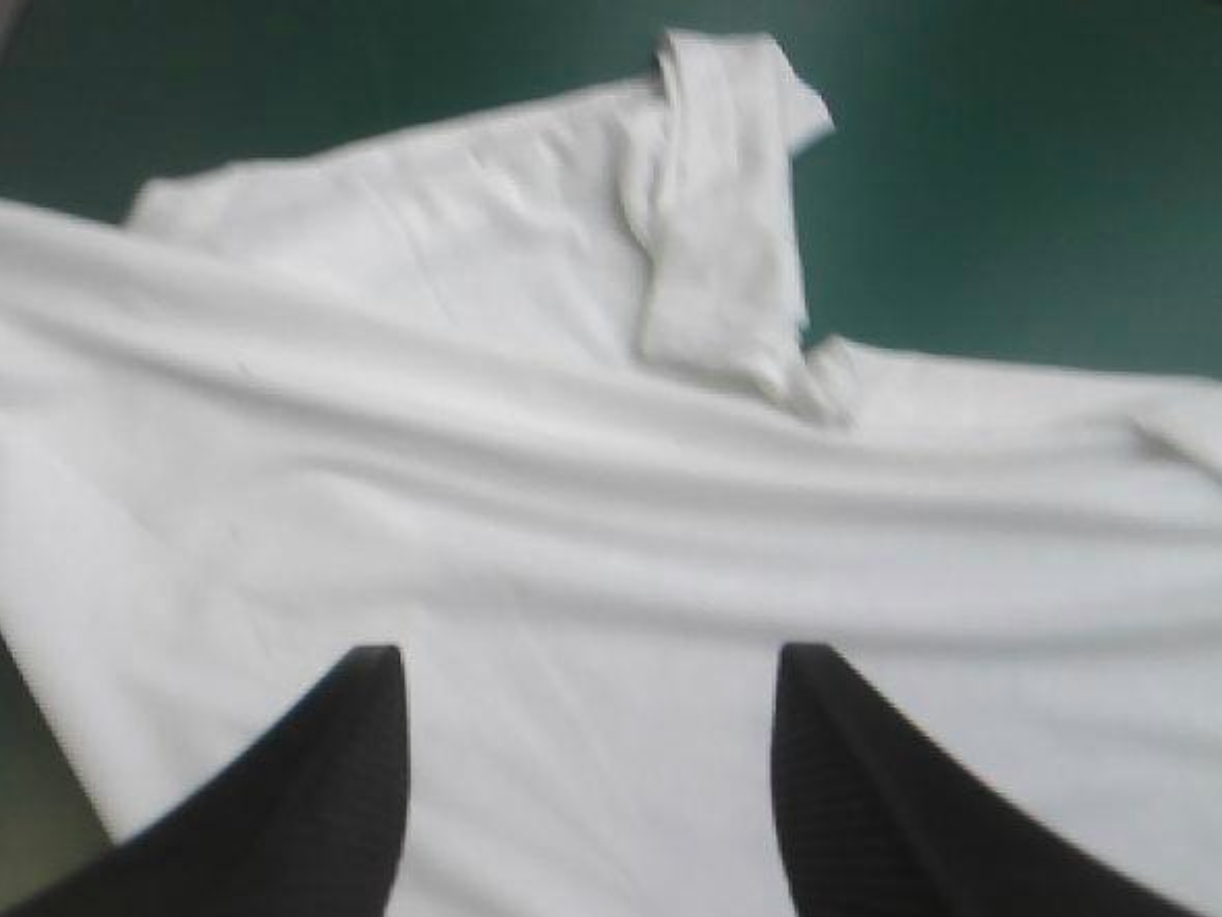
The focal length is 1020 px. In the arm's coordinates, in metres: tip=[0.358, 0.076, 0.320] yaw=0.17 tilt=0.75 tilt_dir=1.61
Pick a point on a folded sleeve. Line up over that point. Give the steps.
Folded sleeve: pixel (723, 231)
Where the gripper would land: (516, 812)
Offset right in the picture ~ 0.090 m
Offset up in the picture ~ 0.237 m
Picture right, in the arm's axes = (cos(yaw), sin(yaw)) = (cos(0.17), sin(0.17)) = (0.986, 0.169)
Picture up, in the arm's axes = (-sin(yaw), cos(yaw)) = (-0.169, 0.986)
Move = offset right * picture right + offset up * picture up = 0.090 * (0.986, 0.169) + 0.237 * (-0.169, 0.986) = (0.049, 0.249) m
Target = tip + move = (0.358, 0.076) + (0.049, 0.249) = (0.407, 0.325) m
Length of the move = sqrt(0.049**2 + 0.249**2) = 0.254 m
Already lined up (within 0.02 m)? 0.254 >= 0.02, so no
